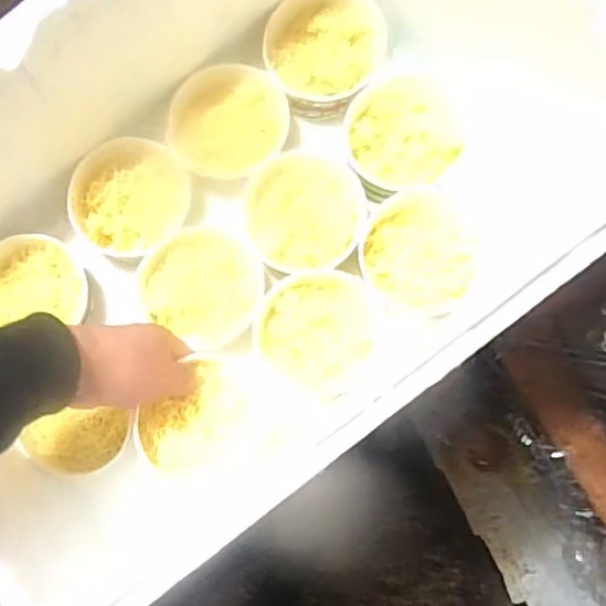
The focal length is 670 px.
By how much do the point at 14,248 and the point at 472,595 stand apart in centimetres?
110.9

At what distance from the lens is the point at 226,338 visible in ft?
1.812

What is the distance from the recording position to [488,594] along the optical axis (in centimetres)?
128.9

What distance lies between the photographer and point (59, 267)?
0.582m

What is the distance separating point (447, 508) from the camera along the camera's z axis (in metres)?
1.291

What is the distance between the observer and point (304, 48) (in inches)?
24.84

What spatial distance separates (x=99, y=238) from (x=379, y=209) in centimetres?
24.4

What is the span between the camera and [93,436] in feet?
1.756

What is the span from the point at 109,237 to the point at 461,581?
40.92 inches

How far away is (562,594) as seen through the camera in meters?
1.134

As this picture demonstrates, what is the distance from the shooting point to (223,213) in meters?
0.588

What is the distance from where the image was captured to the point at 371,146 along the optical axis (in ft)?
2.053

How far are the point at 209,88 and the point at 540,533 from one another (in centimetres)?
90.2

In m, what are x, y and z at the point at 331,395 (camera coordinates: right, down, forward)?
(0.019, 0.086, 0.592)

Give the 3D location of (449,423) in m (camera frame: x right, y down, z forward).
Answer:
(0.236, 0.216, 1.177)

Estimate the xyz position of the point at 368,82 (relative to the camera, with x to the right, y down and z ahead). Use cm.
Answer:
(4.6, -17.9, 60.9)

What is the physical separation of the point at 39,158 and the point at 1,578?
1.145ft
